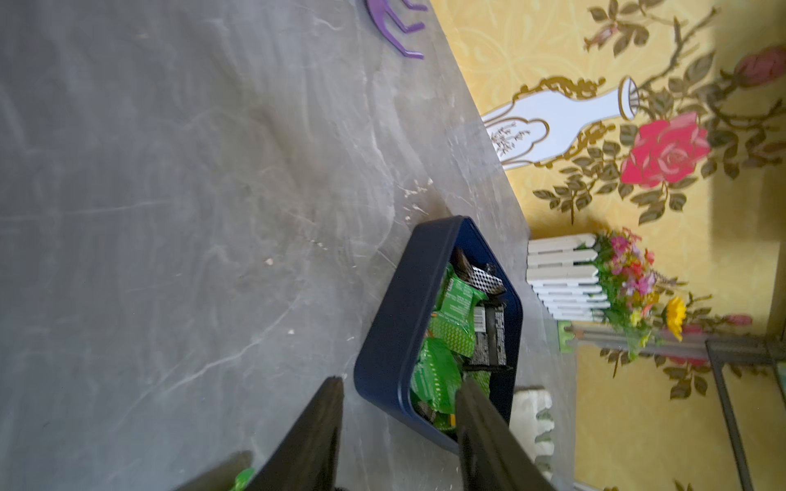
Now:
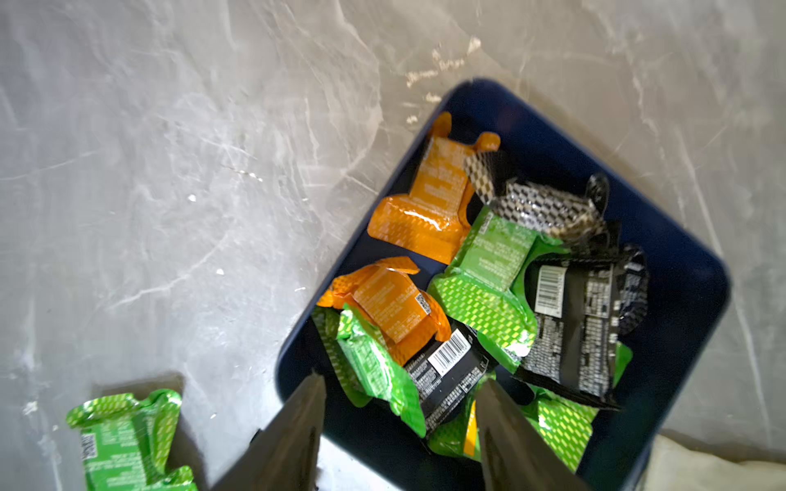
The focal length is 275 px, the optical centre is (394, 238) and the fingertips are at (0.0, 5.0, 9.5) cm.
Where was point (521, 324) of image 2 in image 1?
[469, 339]
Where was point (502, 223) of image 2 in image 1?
[458, 284]
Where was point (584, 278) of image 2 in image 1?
[493, 311]
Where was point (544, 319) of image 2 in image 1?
[478, 334]
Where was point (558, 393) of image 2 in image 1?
[489, 369]
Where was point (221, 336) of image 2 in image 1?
[289, 396]
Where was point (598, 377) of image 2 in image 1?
[504, 356]
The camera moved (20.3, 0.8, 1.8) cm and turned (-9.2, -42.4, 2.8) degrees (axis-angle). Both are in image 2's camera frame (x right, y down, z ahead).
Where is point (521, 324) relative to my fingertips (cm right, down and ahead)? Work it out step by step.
Match in image 1: (469, 339)
Lens distortion: small
Without the rotation = (469, 339) rotated by (9.2, 42.4, -2.8) degrees = (816, 333)
Shift in x = 816 - 521 = 295 px
Pixels from centre = 816 - 394 = 422 px
Depth = (focal length * move right - pixels from centre * move ahead) / shift = (275 * 20.3 - 422 * 1.8) / 295 = (5582.5 - 759.6) / 295 = 4822.9 / 295 = 16.3 cm
Right of the camera ≈ 7.5 cm
Down from the camera ≈ 4.8 cm
From the fingertips = (right, down, depth) - fingertips = (7.5, 4.8, 16.3) - (0.0, 5.0, 9.5) = (7.5, -0.2, 6.8) cm
Between the fingers? no
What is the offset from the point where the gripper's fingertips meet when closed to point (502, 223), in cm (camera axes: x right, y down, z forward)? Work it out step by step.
Match in image 1: (458, 284)
Lens distortion: small
Without the rotation = (458, 284) rotated by (9.2, 42.4, -2.8) degrees = (792, 240)
Shift in x = 792 - 502 = 290 px
Pixels from centre = 792 - 394 = 398 px
Depth = (focal length * move right - pixels from centre * move ahead) / shift = (275 * 20.3 - 398 * 1.8) / 290 = (5582.5 - 716.4) / 290 = 4866.1 / 290 = 16.8 cm
Right of the camera = (x - centre x) * depth / focal length = (502 - 394) * 16.8 / 275 = 6.6 cm
Down from the camera = (y - centre y) * depth / focal length = (223 - 238) * 16.8 / 275 = -0.9 cm
From the fingertips = (right, down, depth) - fingertips = (6.6, -0.9, 16.8) - (0.0, 5.0, 9.5) = (6.6, -5.9, 7.3) cm
Between the fingers? no
